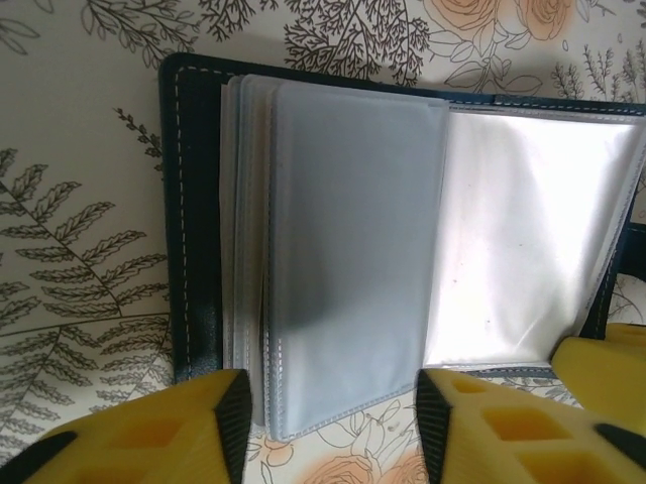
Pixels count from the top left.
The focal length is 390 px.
**I need to know which is nearer the camera, the surface at [498, 353] or the surface at [65, 298].**
The surface at [65, 298].

**Give me the depth of the surface at [396, 99].**
10.3 centimetres.

**Is the surface at [31, 169] at a shallower depth than the surface at [257, 445]?**
Yes.

**Can you tell if the surface at [42, 312] is closer to the camera than the surface at [547, 45]?**
Yes.

**How far is the surface at [65, 298] from the surface at [396, 99]?**
9.5 centimetres.

**Can you measure the surface at [257, 445] to the surface at [498, 353]?**
9.5 centimetres.

